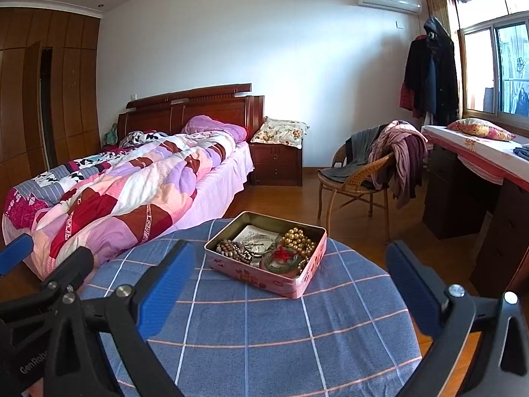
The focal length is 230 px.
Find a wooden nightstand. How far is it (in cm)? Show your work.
Location: (277, 164)
Edge pixels: (275, 185), (276, 144)
Span in pixels = √((276 − 275)² + (185 − 144)²) = 41 px
True span ≈ 42.0 cm
Depth = focal length × true span ÷ span in pixels = 230 × 42.0 ÷ 41 = 235.6 cm
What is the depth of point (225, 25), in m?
2.203
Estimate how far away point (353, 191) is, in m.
1.249
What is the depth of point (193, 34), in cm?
223.9
